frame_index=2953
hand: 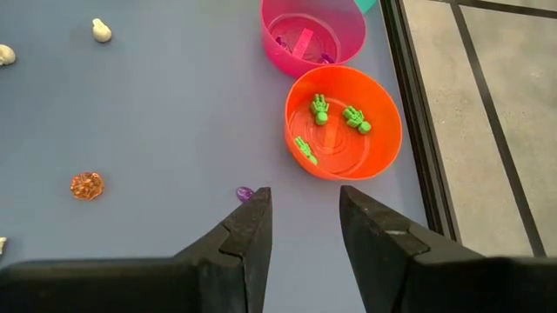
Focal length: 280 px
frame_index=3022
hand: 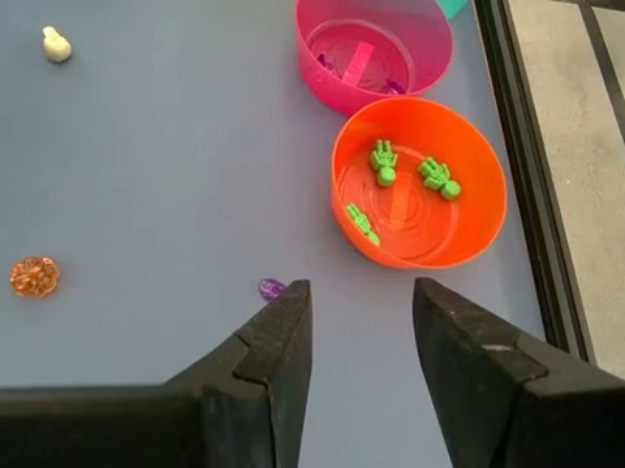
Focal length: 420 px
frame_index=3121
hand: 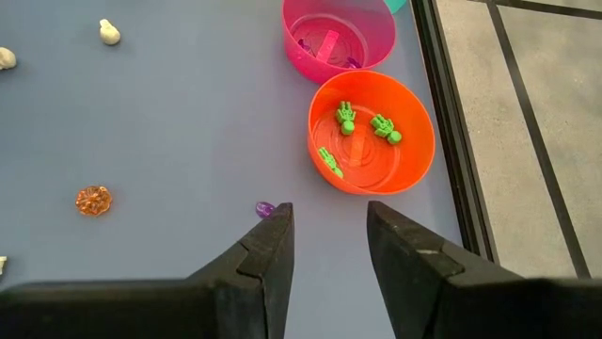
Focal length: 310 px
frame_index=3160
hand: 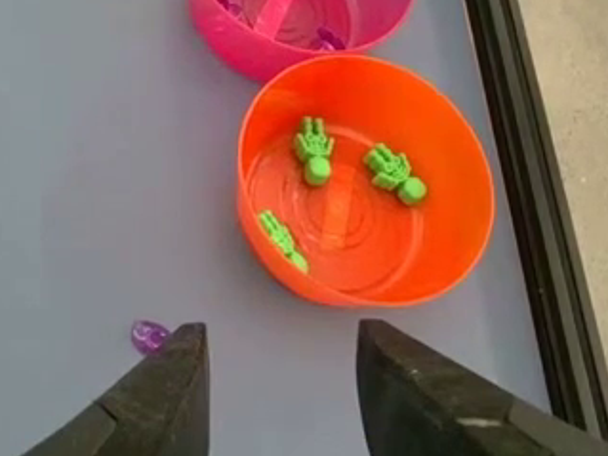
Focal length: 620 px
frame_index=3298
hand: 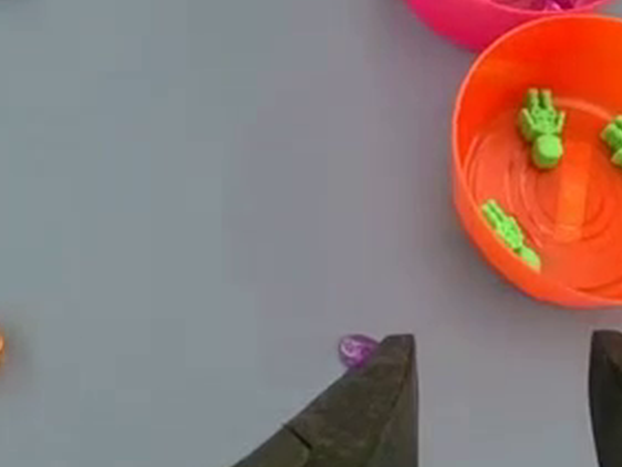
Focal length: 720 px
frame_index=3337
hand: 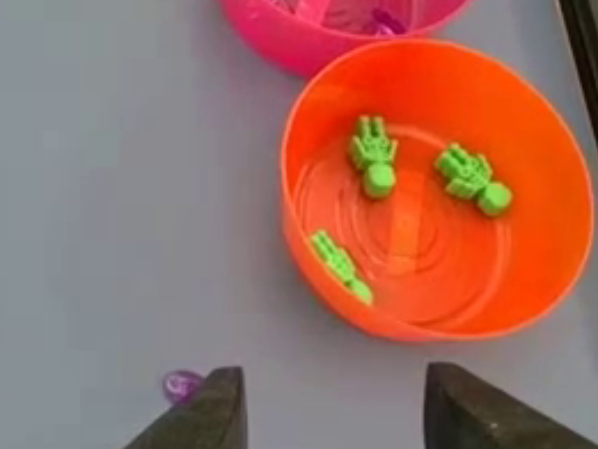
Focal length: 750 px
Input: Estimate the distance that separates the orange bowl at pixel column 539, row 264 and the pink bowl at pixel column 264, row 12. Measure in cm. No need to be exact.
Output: 14 centimeters
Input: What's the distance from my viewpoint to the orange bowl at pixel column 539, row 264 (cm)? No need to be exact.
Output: 29 centimeters
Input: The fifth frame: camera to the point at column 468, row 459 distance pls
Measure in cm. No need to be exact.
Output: 25 centimeters
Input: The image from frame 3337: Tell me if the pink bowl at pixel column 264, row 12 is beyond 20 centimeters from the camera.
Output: Yes
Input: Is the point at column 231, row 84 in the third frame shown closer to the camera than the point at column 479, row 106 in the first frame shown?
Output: Yes
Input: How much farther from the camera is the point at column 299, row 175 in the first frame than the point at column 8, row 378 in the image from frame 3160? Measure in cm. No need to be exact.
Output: 5 centimeters
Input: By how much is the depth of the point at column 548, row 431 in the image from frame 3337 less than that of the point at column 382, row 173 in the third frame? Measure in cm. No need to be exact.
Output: 22 centimeters
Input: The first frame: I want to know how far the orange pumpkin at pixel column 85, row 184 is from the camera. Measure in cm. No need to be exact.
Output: 24 centimeters
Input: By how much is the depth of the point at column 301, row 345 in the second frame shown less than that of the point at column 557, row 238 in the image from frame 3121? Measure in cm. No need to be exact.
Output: 121 centimeters
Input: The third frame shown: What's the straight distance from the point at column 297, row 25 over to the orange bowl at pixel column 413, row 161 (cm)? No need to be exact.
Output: 19 centimeters
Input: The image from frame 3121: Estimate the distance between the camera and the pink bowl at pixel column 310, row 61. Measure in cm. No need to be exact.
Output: 29 centimeters
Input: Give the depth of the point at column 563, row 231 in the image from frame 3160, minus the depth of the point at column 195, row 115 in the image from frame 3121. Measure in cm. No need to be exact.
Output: 6 centimeters
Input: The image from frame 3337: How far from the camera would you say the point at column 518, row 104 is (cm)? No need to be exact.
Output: 30 centimeters
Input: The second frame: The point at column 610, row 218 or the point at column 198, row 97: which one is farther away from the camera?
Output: The point at column 610, row 218
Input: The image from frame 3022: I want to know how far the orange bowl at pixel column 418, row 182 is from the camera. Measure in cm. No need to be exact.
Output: 31 centimeters
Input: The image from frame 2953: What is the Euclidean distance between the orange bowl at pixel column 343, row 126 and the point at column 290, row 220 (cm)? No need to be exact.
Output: 12 centimeters
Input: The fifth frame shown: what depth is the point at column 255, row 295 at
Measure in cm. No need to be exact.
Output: 27 centimeters
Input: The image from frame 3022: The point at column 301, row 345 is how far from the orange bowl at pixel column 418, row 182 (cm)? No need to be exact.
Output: 25 centimeters
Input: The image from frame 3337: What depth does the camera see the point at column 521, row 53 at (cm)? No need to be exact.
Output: 36 centimeters
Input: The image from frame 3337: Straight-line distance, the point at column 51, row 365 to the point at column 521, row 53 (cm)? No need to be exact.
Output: 25 centimeters
